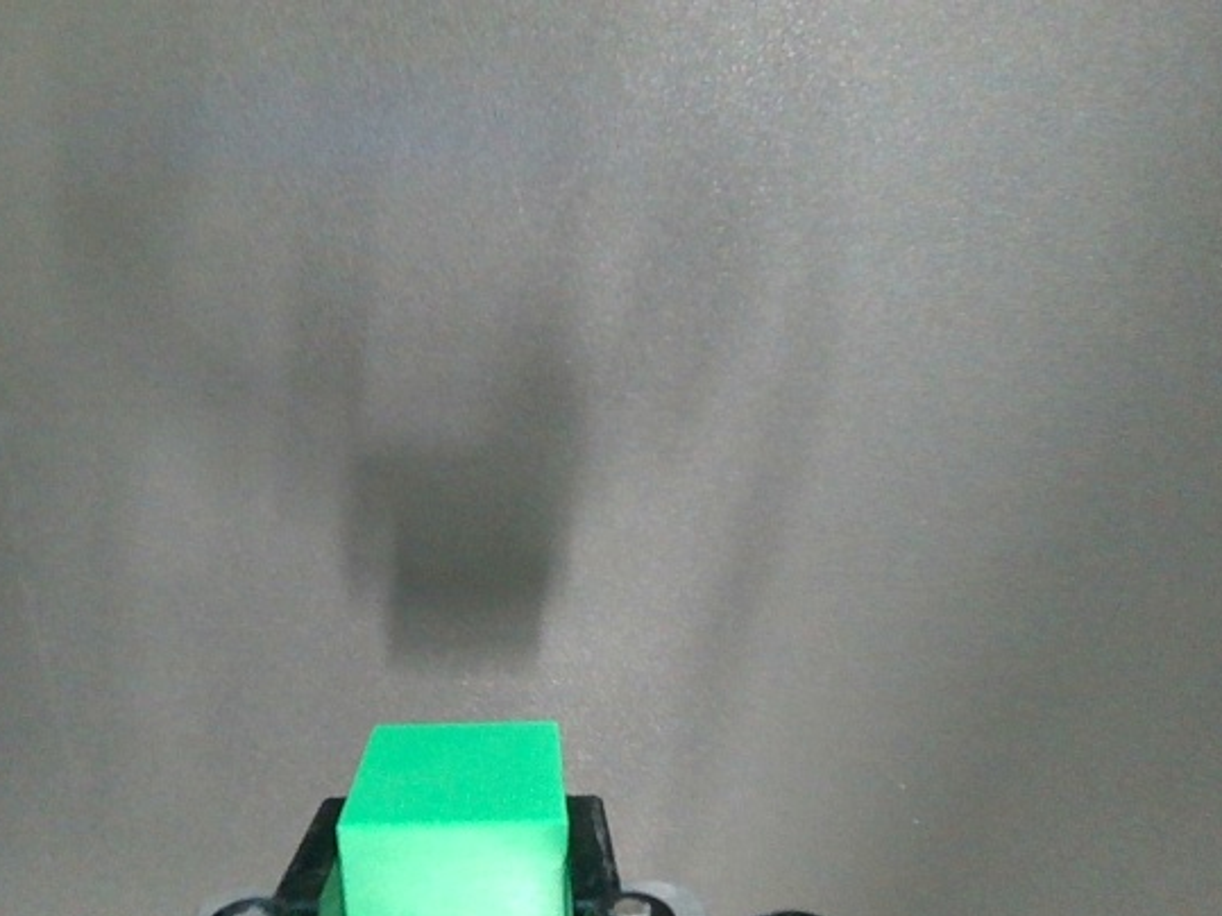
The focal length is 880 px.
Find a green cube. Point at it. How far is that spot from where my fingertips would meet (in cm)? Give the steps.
Where the fingertips would meet: pixel (464, 886), depth: about 16.4 cm
Green cube: pixel (456, 874), depth: about 13.5 cm
Ahead = object depth - fingertip depth = 13.5 - 16.4 = -2.9 cm
Right of the fingertips: about 0.1 cm
Down from the fingertips: about -1.3 cm
Total distance = sqrt(ahead^2 + right^2 + down^2) = sqrt((-2.9)^2 + 0.1^2 + (-1.3)^2) = 3.2 cm
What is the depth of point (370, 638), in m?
0.213
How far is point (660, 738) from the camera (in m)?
0.219
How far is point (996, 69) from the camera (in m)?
0.171
